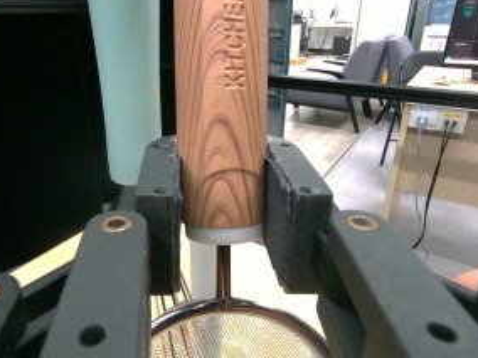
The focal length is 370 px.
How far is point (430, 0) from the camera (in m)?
3.35
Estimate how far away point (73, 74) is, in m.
1.28
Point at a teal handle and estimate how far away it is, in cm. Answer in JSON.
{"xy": [123, 64], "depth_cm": 12.3}
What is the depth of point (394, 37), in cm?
308.2
